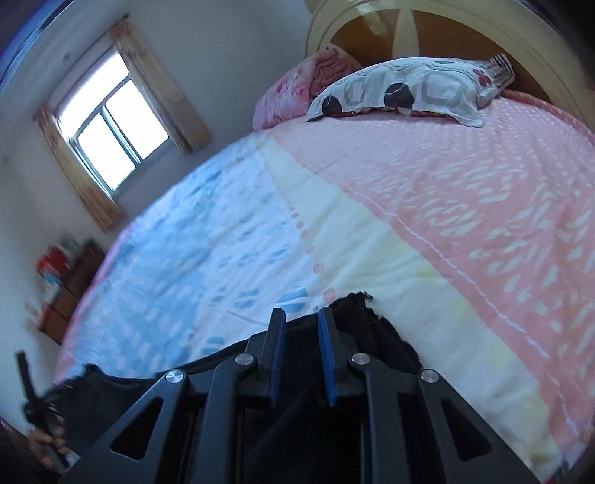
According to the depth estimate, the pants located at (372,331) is 110 mm from the camera.
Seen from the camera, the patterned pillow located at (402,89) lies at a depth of 346 mm.
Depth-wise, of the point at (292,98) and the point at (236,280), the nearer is the point at (236,280).
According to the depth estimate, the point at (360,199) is 225 mm from the camera.
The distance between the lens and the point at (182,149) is 1770 mm.
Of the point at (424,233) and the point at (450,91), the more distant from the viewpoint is the point at (450,91).
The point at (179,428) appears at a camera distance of 46 mm.
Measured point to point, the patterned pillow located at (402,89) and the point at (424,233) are 413 mm apart.
